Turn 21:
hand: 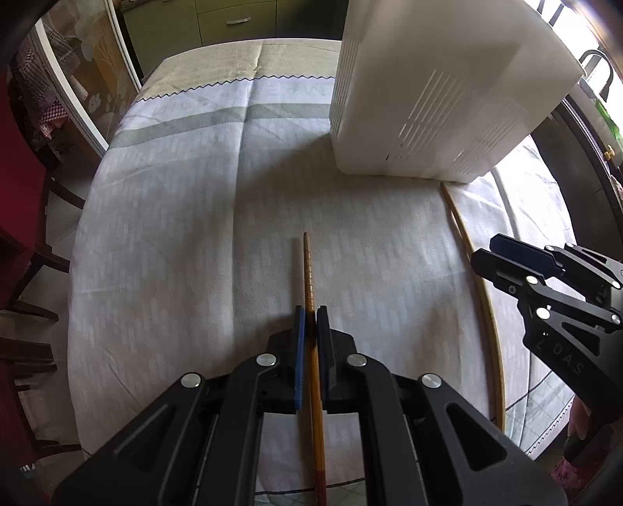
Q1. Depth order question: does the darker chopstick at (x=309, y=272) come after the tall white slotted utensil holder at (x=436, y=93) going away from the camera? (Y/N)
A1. Y

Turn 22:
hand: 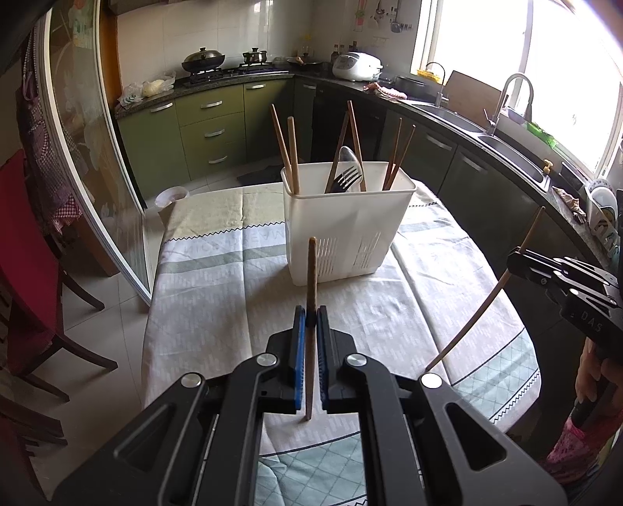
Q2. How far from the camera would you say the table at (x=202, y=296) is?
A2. roughly 317 millimeters

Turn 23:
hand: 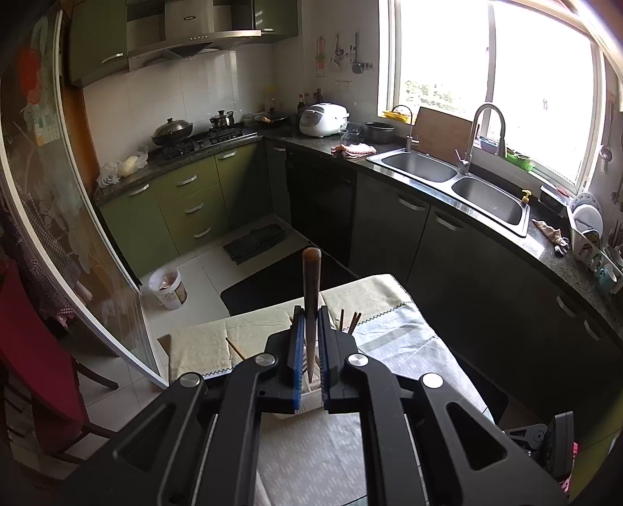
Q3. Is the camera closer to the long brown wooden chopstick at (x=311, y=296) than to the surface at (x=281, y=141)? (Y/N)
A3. Y

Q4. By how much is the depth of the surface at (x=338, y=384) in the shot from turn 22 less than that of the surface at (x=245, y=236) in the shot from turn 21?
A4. 70 millimeters

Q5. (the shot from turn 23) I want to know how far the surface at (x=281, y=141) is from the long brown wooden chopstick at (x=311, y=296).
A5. roughly 1550 millimeters

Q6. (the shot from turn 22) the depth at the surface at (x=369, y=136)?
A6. roughly 1145 millimeters

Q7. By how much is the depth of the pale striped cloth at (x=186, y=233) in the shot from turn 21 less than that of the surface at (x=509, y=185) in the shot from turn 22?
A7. 480 millimeters

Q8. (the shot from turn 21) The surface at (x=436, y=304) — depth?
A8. roughly 141 millimeters

